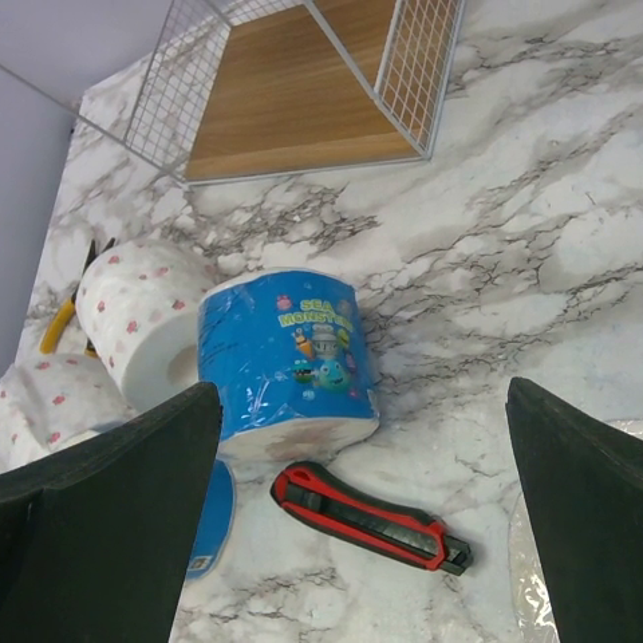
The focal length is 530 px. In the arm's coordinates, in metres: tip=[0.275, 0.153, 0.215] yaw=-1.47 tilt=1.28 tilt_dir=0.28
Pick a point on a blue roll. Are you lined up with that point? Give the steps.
Blue roll: pixel (281, 347)
Going straight down, the gripper lands at: (549, 459)
Gap right in the image ≈ -0.122 m
Gap up in the image ≈ 0.063 m
Image right, in the arm's axes = (cos(yaw), sin(yaw)) = (cos(-1.47), sin(-1.47)) = (0.101, -0.995)
Image up, in the arm's axes = (-sin(yaw), cos(yaw)) = (0.995, 0.101)
Move = gap right × image right + gap up × image up = -0.122 × (0.101, -0.995) + 0.063 × (0.995, 0.101) = (0.050, 0.128) m
New position = tip + move = (0.275, 0.153) + (0.050, 0.128) = (0.325, 0.281) m
Distance to move = √(0.050² + 0.128²) = 0.137 m
Lined up (within 0.02 m)? 0.137 ≥ 0.02, so no
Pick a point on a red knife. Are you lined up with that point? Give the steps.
Red knife: pixel (398, 532)
Going straight down, the gripper lands at: (549, 459)
Gap right in the image ≈ -0.097 m
Gap up in the image ≈ -0.040 m
Image right, in the arm's axes = (cos(yaw), sin(yaw)) = (cos(-1.47), sin(-1.47)) = (0.101, -0.995)
Image up, in the arm's axes = (-sin(yaw), cos(yaw)) = (0.995, 0.101)
Move = gap right × image right + gap up × image up = -0.097 × (0.101, -0.995) + (-0.040) × (0.995, 0.101) = (-0.050, 0.092) m
New position = tip + move = (0.275, 0.153) + (-0.050, 0.092) = (0.225, 0.245) m
Distance to move = √((-0.050)² + 0.092²) = 0.105 m
Lined up (within 0.02 m)? 0.105 ≥ 0.02, so no
